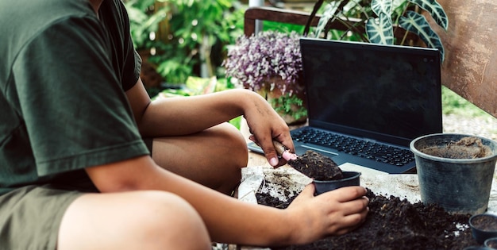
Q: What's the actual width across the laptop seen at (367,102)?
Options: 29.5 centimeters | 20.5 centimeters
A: 29.5 centimeters
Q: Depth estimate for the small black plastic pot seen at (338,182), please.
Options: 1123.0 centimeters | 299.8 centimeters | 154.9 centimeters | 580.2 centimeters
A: 154.9 centimeters
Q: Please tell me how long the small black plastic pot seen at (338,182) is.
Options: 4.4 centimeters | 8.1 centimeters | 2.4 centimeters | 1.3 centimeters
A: 8.1 centimeters
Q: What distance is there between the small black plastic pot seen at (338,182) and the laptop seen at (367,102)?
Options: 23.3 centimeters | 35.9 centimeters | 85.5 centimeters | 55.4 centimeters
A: 55.4 centimeters
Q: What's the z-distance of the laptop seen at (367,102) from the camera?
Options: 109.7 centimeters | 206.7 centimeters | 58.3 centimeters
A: 206.7 centimeters
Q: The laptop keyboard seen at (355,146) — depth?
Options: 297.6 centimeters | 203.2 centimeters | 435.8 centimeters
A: 203.2 centimeters
